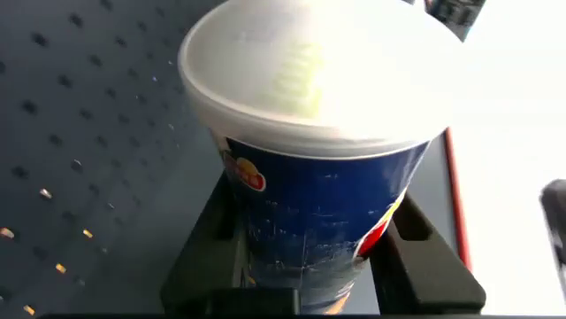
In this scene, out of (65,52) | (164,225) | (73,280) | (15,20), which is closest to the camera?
(15,20)

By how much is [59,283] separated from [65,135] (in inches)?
4.09

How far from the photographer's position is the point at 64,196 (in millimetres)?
196

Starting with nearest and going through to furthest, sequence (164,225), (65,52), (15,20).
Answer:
(15,20)
(65,52)
(164,225)

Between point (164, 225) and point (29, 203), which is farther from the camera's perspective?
point (164, 225)

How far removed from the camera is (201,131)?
349 millimetres

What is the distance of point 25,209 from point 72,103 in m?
0.070

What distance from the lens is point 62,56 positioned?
0.176 meters

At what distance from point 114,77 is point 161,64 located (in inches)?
2.47

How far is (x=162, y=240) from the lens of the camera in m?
0.253

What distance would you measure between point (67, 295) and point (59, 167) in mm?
95

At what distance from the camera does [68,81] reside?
7.21 inches

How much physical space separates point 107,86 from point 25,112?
0.061m

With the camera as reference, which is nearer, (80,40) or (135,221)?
(80,40)

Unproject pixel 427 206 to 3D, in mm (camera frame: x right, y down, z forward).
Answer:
(141, 40, 284)

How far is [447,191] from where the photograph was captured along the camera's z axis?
0.972 feet

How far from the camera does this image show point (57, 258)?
0.655 feet

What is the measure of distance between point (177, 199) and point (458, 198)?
0.277 m

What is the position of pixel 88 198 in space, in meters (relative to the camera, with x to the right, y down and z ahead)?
(-0.143, 0.025, 0.217)

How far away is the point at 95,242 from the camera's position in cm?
22.8

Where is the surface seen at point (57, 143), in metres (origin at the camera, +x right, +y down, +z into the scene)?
(-0.142, -0.014, 0.185)

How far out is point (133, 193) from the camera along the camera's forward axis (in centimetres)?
26.2

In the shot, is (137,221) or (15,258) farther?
(137,221)
